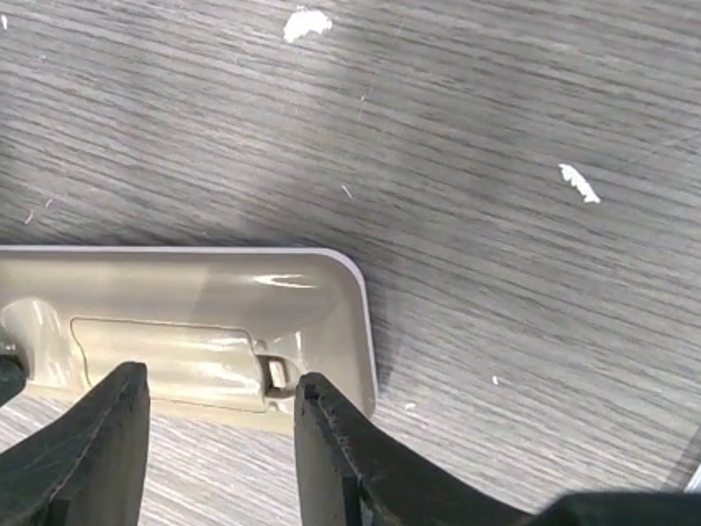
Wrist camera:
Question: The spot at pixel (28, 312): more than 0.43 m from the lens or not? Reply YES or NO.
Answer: NO

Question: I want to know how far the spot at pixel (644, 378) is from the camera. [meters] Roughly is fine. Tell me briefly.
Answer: Roughly 0.16 m from the viewpoint.

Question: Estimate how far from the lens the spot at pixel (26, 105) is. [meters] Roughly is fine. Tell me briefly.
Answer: It's roughly 0.18 m from the lens.

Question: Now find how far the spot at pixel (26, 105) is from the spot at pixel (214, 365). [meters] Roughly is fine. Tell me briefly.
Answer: Close to 0.09 m.

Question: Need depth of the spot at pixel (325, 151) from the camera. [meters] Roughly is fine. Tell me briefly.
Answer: Somewhere near 0.16 m.

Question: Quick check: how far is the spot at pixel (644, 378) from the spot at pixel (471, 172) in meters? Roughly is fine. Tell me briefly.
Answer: Approximately 0.06 m.

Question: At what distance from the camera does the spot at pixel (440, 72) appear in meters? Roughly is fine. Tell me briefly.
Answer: Approximately 0.15 m.

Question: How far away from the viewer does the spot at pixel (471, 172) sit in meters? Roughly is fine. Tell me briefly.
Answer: That's 0.16 m.

